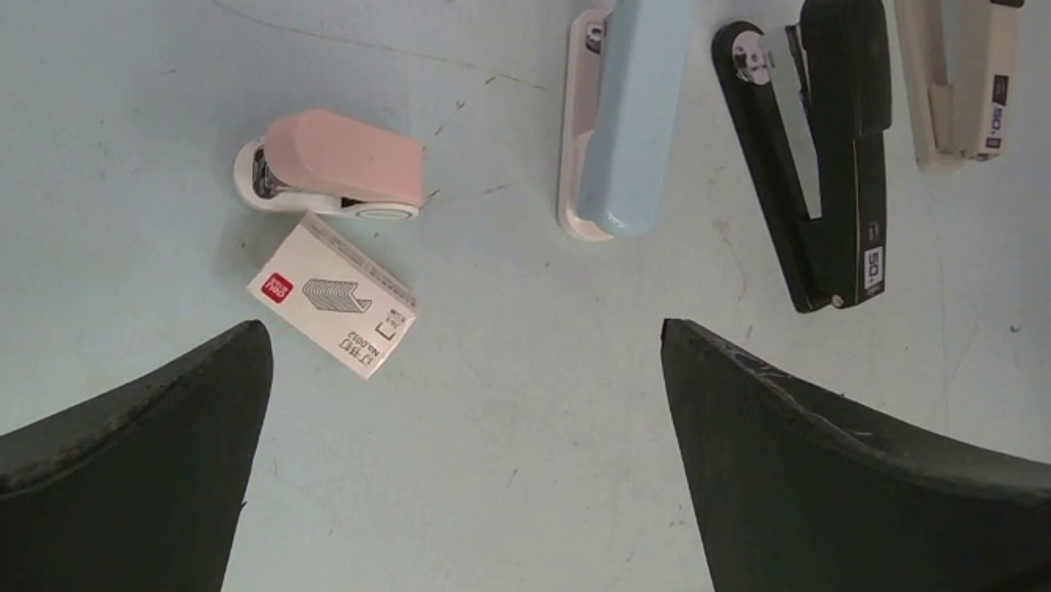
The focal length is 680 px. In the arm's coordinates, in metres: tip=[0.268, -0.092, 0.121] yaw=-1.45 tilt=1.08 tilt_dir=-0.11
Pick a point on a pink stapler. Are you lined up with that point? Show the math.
Pink stapler: pixel (333, 167)
Going straight down, the gripper lands at: (359, 346)
Gap right in the picture: about -0.018 m
Gap up in the picture: about 0.054 m
Picture right, in the arm's axes = (cos(yaw), sin(yaw)) = (cos(-1.45), sin(-1.45)) = (0.121, -0.993)
Picture up, in the arm's axes = (-sin(yaw), cos(yaw)) = (0.993, 0.121)
Move = gap right * picture right + gap up * picture up = -0.018 * (0.121, -0.993) + 0.054 * (0.993, 0.121) = (0.051, 0.024) m
Goal = tip + move = (0.268, -0.092) + (0.051, 0.024) = (0.319, -0.068) m
Distance to move = sqrt(0.051^2 + 0.024^2) = 0.056 m
Lined up (within 0.02 m)? 0.056 >= 0.02, so no
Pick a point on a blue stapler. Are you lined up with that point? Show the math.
Blue stapler: pixel (628, 41)
Going straight down, the gripper lands at: (359, 346)
Gap right in the picture: about 0.095 m
Gap up in the picture: about 0.117 m
Picture right, in the arm's axes = (cos(yaw), sin(yaw)) = (cos(-1.45), sin(-1.45)) = (0.121, -0.993)
Picture up, in the arm's axes = (-sin(yaw), cos(yaw)) = (0.993, 0.121)
Move = gap right * picture right + gap up * picture up = 0.095 * (0.121, -0.993) + 0.117 * (0.993, 0.121) = (0.128, -0.080) m
Goal = tip + move = (0.268, -0.092) + (0.128, -0.080) = (0.396, -0.172) m
Distance to move = sqrt(0.128^2 + (-0.080)^2) = 0.151 m
Lined up (within 0.02 m)? 0.151 >= 0.02, so no
